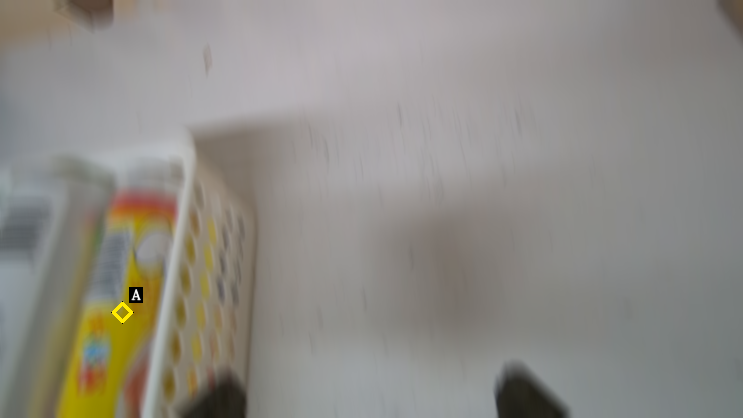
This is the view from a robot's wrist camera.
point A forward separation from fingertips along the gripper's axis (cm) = 5
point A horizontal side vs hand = left
